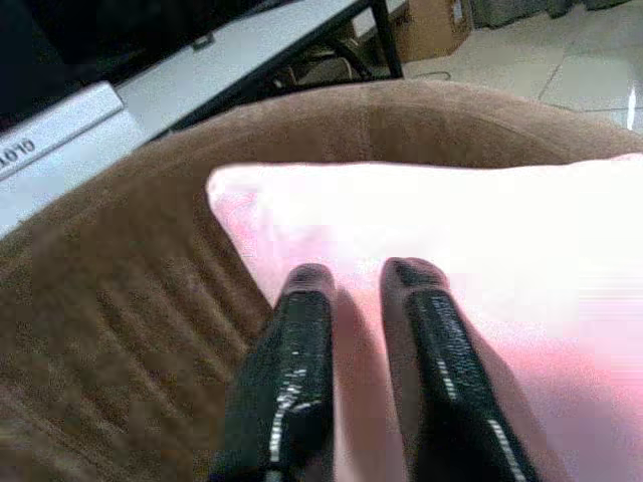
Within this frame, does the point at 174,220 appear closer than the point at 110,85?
Yes

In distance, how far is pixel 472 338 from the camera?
6.6cm

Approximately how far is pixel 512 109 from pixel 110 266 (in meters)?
0.421

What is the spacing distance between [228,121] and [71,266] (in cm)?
22.8

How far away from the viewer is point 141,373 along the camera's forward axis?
423mm

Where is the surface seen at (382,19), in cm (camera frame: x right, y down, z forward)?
(14.4, -54.0, 99.1)

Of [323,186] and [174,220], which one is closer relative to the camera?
[323,186]

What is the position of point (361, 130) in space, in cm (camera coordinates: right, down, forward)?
(3.9, -11.5, 42.3)

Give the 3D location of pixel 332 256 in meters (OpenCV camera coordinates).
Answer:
(0.003, 0.005, 0.134)

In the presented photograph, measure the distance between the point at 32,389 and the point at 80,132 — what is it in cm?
57.0

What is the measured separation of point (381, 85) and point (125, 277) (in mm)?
338

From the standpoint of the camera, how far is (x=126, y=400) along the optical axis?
1.377ft

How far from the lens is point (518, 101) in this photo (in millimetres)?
374

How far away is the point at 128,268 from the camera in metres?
0.423

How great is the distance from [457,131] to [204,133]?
277 millimetres

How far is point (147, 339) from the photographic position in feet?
1.389

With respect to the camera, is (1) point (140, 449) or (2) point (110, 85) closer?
(1) point (140, 449)

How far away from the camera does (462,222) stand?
5.36 inches

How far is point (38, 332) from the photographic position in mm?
402

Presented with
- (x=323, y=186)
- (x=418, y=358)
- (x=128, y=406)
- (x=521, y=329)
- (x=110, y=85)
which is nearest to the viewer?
(x=418, y=358)

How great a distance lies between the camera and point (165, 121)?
0.605 meters

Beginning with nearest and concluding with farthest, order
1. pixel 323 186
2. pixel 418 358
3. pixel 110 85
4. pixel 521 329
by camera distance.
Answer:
pixel 418 358, pixel 521 329, pixel 323 186, pixel 110 85

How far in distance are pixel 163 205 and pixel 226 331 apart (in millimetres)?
151
